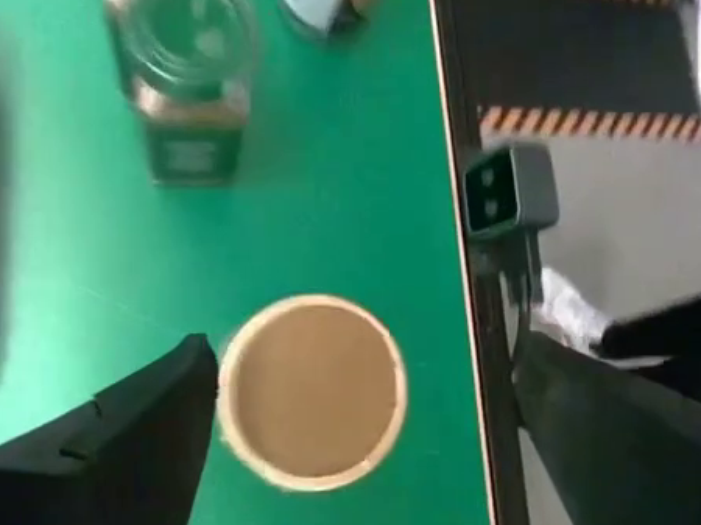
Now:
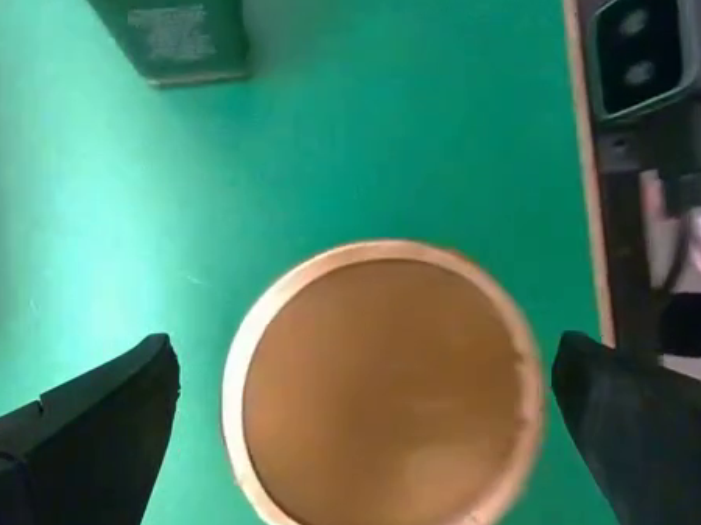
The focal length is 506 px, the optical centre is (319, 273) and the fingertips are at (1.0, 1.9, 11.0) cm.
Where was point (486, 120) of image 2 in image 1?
[395, 228]
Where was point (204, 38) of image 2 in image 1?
[209, 160]
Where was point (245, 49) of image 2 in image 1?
[232, 167]
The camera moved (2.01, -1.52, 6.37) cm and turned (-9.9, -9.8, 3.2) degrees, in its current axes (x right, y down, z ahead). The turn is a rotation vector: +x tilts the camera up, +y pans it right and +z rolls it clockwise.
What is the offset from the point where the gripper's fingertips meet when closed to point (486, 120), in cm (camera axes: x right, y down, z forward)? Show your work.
Same point in image 1: (395, 228)
Lens distortion: small
With the camera's turn undone = (395, 228) rotated by (9.9, 9.8, -3.2) degrees = (486, 126)
Parallax in y = 126 - 120 = 6 px, too small to triangulate
Depth ≈ 20.4 cm
Right of the camera = (x - centre x) × depth / focal length = (486 - 319) × 20.4 / 506 = 6.7 cm
Down from the camera = (y - centre y) × depth / focal length = (120 - 273) × 20.4 / 506 = -6.2 cm
Offset = (right, down, depth) - fingertips = (6.7, -6.2, 20.4) - (1.0, 1.9, 11.0) = (5.7, -8.1, 9.4) cm
If I closed now, would that point be between the fingertips? no
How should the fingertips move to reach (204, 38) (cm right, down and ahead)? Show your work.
Same point in image 1: (209, 160)
Lens distortion: small
With the camera's turn undone = (209, 160) rotated by (9.9, 9.8, -3.2) degrees = (285, 72)
Parallax in x = 285 - 204 = 81 px
Pixels from centre = 285 - 319 = -34 px
Depth = (focal length × move right - pixels from centre × move ahead) / parallax = (506 × 2.01 - (-34) × 6.37) / 81 = (1017.06 - (-216.58)) / 81 = 1233.64 / 81 = 15.2 cm
Right of the camera = (x - centre x) × depth / focal length = (204 - 319) × 15.2 / 506 = -3.5 cm
Down from the camera = (y - centre y) × depth / focal length = (38 - 273) × 15.2 / 506 = -7.1 cm
Offset = (right, down, depth) - fingertips = (-3.5, -7.1, 15.2) - (1.0, 1.9, 11.0) = (-4.5, -9.0, 4.2) cm
If I closed now, would that point be between the fingertips? no
